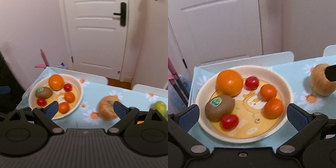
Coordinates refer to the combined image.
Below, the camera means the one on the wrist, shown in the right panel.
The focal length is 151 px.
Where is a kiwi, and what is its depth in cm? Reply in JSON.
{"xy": [220, 110], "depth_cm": 27.4}
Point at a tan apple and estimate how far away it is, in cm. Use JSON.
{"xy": [323, 82], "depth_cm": 27.7}
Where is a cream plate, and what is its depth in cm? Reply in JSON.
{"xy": [282, 82], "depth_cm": 31.9}
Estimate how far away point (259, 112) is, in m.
0.297
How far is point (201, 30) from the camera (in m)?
1.203
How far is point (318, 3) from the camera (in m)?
0.622
